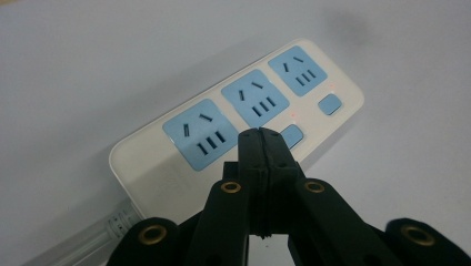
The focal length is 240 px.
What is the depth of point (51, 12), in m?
0.18
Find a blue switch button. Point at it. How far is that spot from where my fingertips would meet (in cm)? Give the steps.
Where the fingertips would meet: pixel (256, 149), depth ≈ 11.4 cm
Blue switch button: pixel (291, 135), depth ≈ 15.0 cm
Ahead = object depth - fingertip depth = 15.0 - 11.4 = 3.6 cm
Right of the fingertips ≈ 2.5 cm
Down from the fingertips ≈ -0.6 cm
Total distance = √(ahead² + right² + down²) = √(3.6² + 2.5² + (-0.6)²) = 4.4 cm
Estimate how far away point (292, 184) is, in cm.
7.7
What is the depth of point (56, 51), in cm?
17.4
